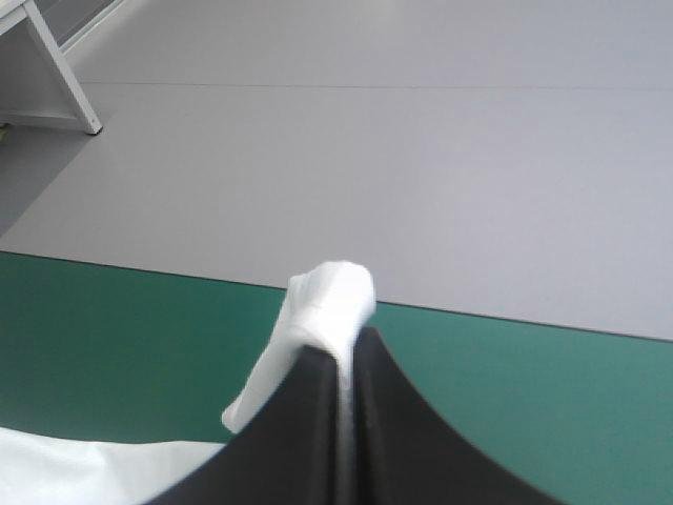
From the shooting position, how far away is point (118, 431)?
0.40 metres

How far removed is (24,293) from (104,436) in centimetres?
20.3

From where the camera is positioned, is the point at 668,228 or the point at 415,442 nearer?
the point at 415,442

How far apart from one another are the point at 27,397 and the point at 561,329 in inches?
17.23

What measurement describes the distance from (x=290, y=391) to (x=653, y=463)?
339 millimetres

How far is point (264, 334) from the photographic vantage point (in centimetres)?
44.7

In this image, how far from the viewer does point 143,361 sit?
0.45 m

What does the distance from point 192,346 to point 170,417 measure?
0.204 feet

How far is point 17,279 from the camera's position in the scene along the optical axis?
538mm

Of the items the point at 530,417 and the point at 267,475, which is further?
the point at 530,417

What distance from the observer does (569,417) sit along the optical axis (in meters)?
0.36

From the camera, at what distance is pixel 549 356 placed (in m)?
0.39

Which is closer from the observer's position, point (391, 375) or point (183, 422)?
point (391, 375)

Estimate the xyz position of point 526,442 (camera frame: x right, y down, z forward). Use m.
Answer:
(0.128, 0.143, 0.350)

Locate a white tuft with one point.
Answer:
[331, 300]

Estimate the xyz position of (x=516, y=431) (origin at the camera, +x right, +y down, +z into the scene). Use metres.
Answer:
(0.124, 0.139, 0.357)

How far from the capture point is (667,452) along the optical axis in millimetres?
332

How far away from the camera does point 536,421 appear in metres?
0.36
